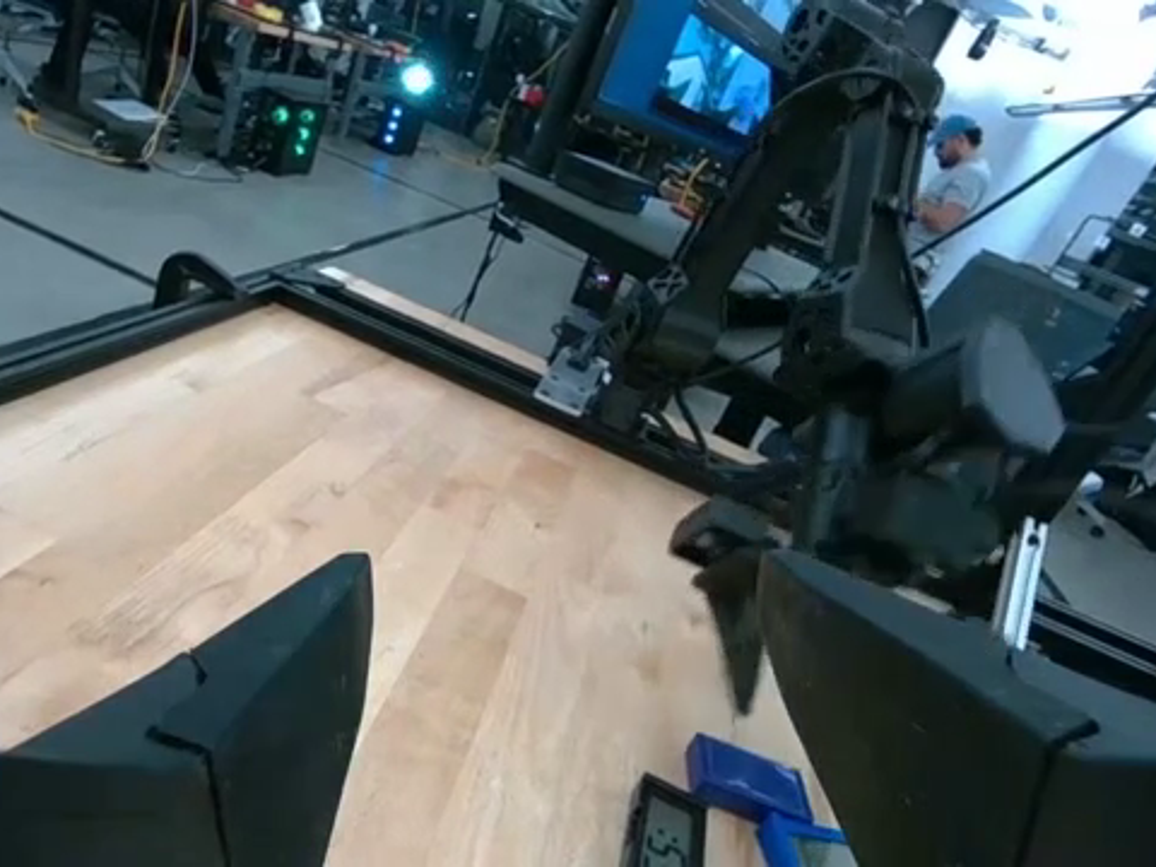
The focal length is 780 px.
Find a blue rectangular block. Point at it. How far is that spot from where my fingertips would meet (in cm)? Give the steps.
Where the fingertips would meet: at (562, 578), depth: about 11.0 cm
Blue rectangular block: at (742, 783), depth: about 39.6 cm
Ahead = object depth - fingertip depth = 39.6 - 11.0 = 28.6 cm
Right of the fingertips: about 11.9 cm
Down from the fingertips: about 15.6 cm
Total distance = sqrt(ahead^2 + right^2 + down^2) = sqrt(28.6^2 + 11.9^2 + 15.6^2) = 34.7 cm
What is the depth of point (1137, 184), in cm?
378.6
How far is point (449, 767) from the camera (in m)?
0.361
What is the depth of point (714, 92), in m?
1.160
